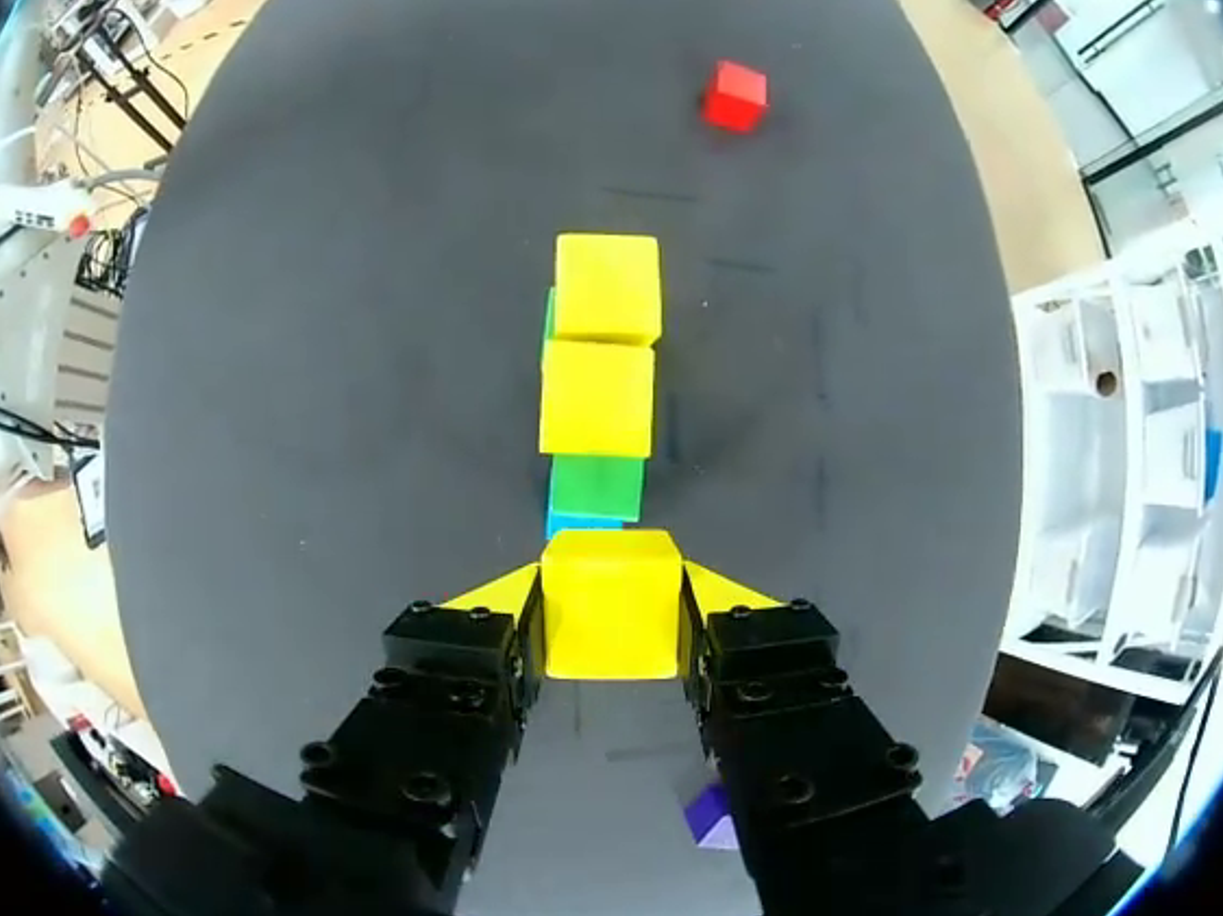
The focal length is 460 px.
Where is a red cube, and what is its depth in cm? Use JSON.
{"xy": [736, 96], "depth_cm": 21.5}
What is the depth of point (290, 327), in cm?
19.2
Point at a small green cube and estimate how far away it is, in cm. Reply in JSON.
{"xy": [597, 488], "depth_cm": 15.0}
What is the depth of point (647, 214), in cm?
22.7
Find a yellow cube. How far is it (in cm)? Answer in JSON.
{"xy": [606, 275], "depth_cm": 12.7}
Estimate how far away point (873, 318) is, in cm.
24.3
